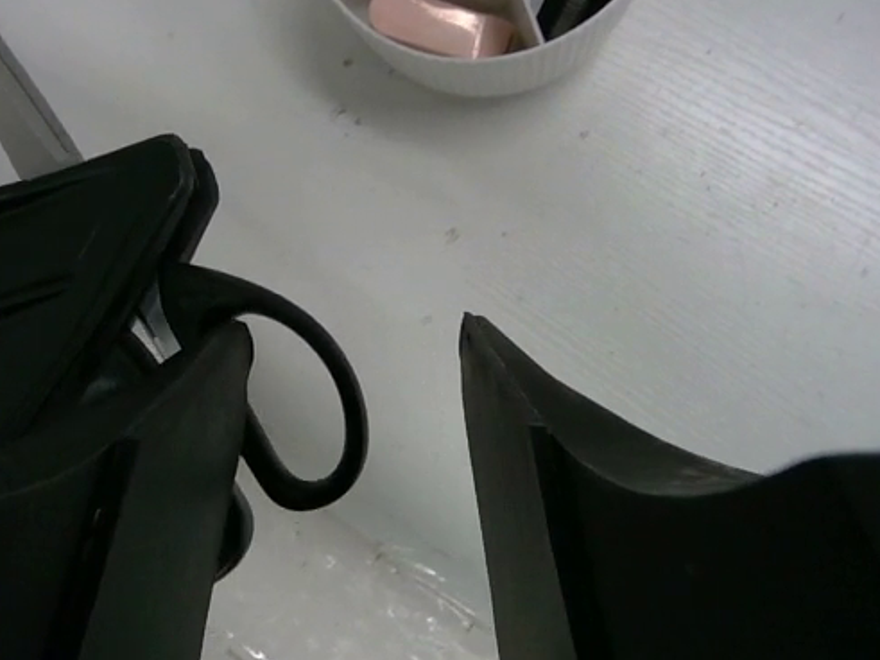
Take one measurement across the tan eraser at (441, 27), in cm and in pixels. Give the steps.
Actual size ≈ 6.3 cm
Edge pixels: (369, 6), (508, 47)
Size in the image = √((508 - 369)² + (47 - 6)²) = 145 px
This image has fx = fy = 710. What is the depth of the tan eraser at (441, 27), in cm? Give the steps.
Distance = focal length · actual size / size in the image = 710 · 6.3 / 145 = 30.8 cm
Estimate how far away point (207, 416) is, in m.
0.11
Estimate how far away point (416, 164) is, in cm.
37.2
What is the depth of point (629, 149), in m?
0.35
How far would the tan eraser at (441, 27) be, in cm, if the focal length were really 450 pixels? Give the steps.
Distance = focal length · actual size / size in the image = 450 · 6.3 / 145 = 19.6 cm
